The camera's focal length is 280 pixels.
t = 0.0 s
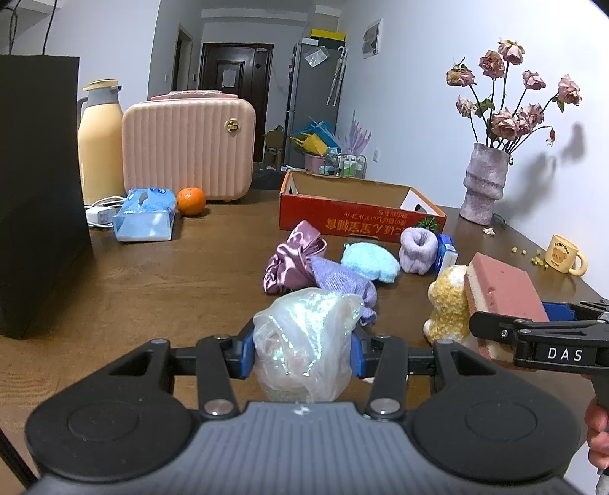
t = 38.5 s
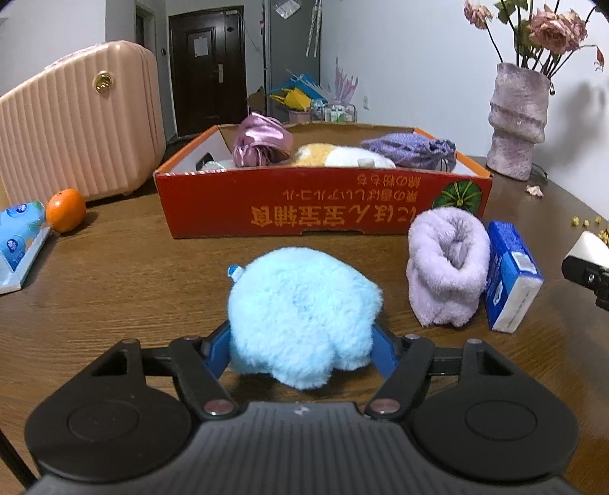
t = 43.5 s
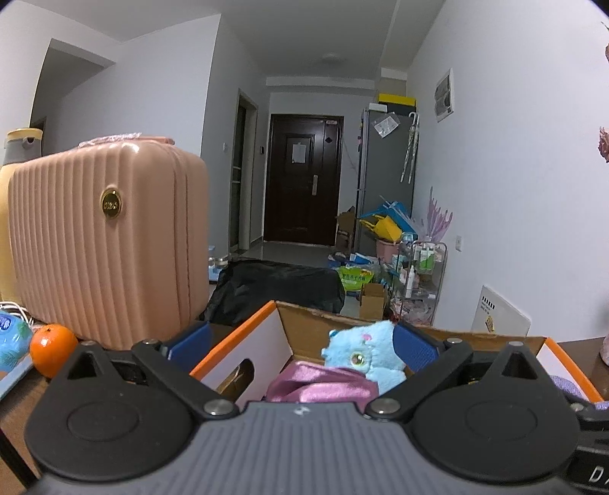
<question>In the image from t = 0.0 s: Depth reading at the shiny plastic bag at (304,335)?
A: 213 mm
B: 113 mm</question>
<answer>B: 113 mm</answer>
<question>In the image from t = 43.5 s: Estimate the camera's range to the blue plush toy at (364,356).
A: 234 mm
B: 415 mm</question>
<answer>A: 234 mm</answer>
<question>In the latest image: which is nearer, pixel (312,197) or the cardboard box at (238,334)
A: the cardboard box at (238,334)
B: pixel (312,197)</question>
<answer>A: the cardboard box at (238,334)</answer>
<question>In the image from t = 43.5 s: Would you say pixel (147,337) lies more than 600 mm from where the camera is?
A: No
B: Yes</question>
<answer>A: No</answer>
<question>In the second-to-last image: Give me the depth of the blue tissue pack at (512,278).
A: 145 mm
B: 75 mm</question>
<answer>A: 145 mm</answer>
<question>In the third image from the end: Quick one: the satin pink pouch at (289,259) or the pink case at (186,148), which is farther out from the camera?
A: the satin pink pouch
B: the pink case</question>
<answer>B: the pink case</answer>
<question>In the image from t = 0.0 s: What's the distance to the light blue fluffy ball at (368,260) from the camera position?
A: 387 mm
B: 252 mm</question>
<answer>A: 387 mm</answer>
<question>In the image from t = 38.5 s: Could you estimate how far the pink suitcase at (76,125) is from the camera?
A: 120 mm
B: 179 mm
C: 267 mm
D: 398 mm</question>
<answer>C: 267 mm</answer>
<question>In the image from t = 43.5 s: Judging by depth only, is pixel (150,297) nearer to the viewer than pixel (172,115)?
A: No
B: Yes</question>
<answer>B: Yes</answer>
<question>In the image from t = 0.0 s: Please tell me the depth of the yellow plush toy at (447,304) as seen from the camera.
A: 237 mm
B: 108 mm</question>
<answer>A: 237 mm</answer>
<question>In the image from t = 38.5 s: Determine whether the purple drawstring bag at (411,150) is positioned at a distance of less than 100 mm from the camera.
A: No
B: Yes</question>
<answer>A: No</answer>
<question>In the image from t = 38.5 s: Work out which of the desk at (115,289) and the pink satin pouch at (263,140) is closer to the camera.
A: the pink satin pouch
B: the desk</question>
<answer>B: the desk</answer>
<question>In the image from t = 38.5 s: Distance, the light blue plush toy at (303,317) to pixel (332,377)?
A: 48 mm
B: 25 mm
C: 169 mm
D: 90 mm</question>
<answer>A: 48 mm</answer>
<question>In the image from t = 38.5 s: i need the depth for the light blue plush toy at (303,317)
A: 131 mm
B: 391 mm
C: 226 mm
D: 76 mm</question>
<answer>A: 131 mm</answer>
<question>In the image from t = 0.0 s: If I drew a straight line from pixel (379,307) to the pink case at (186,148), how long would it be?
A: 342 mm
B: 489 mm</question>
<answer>B: 489 mm</answer>
